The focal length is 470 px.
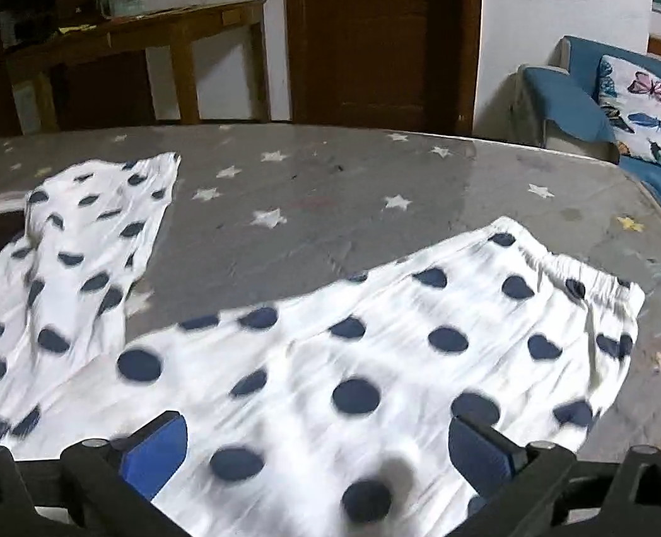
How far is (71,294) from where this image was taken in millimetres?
262

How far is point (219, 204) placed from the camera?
355 mm

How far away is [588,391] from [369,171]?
0.265 m

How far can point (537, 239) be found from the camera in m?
0.306

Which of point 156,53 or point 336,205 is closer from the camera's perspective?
point 336,205

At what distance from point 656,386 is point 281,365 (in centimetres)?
19.0

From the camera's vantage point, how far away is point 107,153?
483 millimetres

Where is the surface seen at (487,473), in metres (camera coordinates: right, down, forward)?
(0.037, 0.047, 0.098)

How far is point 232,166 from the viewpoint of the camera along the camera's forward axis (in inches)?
16.44

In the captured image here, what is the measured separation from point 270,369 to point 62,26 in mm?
2978

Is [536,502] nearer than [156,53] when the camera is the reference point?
Yes

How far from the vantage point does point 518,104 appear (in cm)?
167.0

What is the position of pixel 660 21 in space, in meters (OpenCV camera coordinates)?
(1.722, -1.331, 1.739)

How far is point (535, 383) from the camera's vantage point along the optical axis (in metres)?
0.195

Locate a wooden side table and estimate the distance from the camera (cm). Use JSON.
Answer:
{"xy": [166, 38], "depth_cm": 138.1}

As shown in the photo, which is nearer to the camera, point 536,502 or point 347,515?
point 536,502

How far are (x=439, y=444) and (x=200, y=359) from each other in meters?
0.112

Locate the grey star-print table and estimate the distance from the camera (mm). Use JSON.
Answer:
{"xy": [318, 197], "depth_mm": 359}

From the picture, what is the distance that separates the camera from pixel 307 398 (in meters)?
0.194
